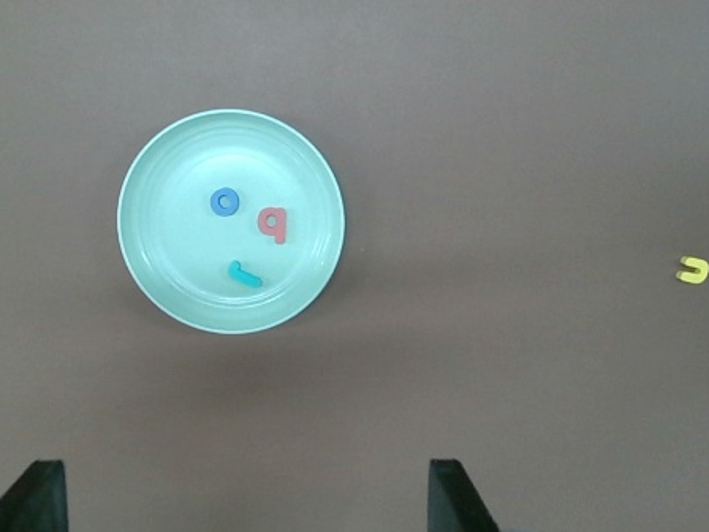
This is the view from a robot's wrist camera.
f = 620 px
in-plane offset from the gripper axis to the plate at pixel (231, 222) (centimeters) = left by 4.1 and up by 4.5
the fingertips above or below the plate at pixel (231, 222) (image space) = below
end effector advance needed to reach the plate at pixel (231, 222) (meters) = 0.393
